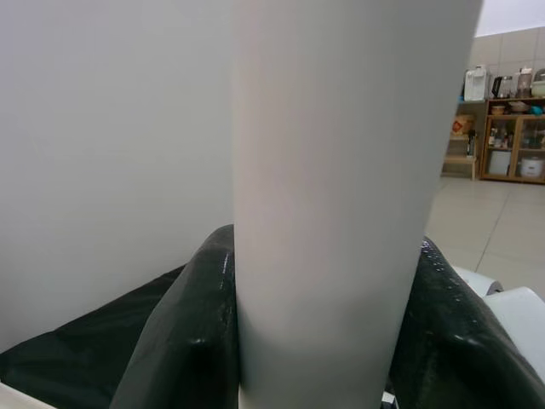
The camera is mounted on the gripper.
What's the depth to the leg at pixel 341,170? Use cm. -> That's 5.1cm.
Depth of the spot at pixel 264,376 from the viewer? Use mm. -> Approximately 65mm.
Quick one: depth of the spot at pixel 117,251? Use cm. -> 63.0cm, roughly.
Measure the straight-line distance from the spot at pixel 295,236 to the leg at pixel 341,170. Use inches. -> I get 0.5in.
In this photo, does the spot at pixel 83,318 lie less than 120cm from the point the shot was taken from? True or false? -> True
